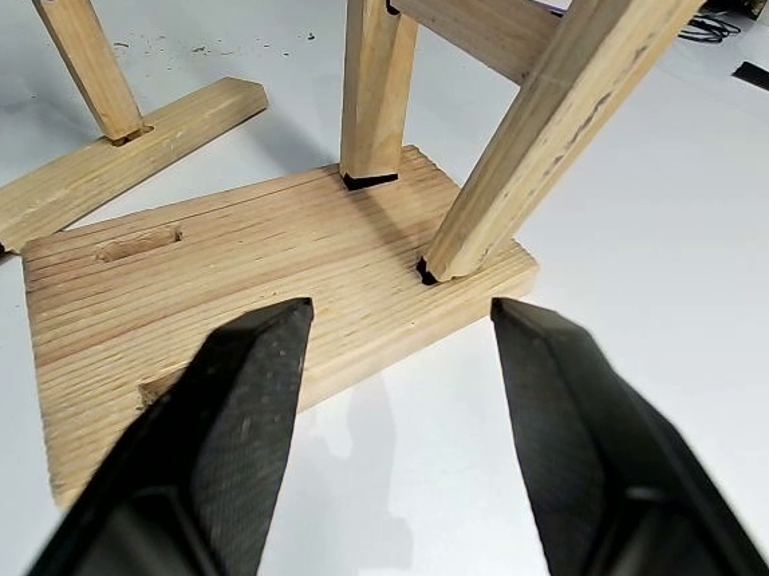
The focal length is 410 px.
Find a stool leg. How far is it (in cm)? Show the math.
Position in the image: (68, 18)
Edge pixels: (58, 46), (100, 27)
Span in pixels = √((100 - 58)² + (46 - 27)²) = 46 px
True span ≈ 2.4 cm
Distance from the camera = focal length × true span / span in pixels = 410 × 2.4 / 46 = 21.4 cm
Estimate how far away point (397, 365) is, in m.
0.193
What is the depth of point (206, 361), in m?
0.068
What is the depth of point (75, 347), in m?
0.159
